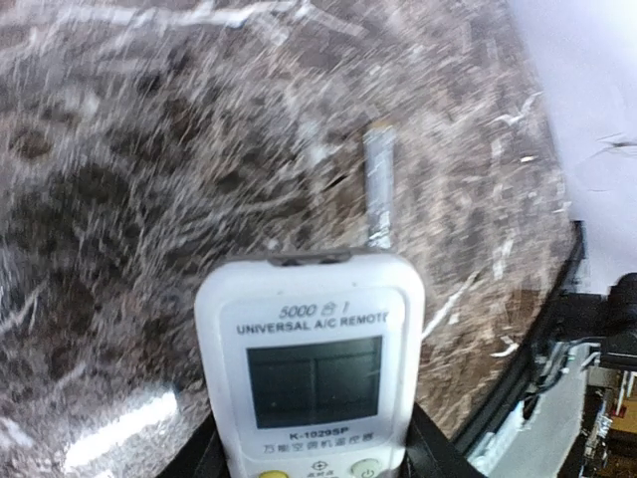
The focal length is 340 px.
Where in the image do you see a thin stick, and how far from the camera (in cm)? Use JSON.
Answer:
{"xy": [378, 184], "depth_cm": 18.9}

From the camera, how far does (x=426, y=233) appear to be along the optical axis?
0.707 feet

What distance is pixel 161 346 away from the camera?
12.8 centimetres

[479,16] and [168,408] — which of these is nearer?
[168,408]

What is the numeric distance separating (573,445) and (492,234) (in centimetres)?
75.4

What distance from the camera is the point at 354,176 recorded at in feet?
0.602

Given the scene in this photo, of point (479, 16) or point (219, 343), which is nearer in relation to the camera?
point (219, 343)

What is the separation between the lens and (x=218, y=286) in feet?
0.211

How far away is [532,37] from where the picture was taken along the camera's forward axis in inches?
15.53

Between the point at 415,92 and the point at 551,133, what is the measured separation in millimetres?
322

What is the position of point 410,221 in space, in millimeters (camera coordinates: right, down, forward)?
(63, -12, 207)

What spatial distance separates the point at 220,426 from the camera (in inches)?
2.75

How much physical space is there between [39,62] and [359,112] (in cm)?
16.8

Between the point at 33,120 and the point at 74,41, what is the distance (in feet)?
0.130

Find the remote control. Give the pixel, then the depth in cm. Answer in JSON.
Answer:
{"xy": [311, 368], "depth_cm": 6.8}

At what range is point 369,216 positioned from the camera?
188mm

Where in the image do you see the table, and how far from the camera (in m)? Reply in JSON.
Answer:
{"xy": [129, 200], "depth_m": 0.123}

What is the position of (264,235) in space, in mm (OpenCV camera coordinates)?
(-21, -2, 154)

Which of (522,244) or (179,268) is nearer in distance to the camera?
(179,268)

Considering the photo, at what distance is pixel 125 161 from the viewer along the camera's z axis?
0.122 metres
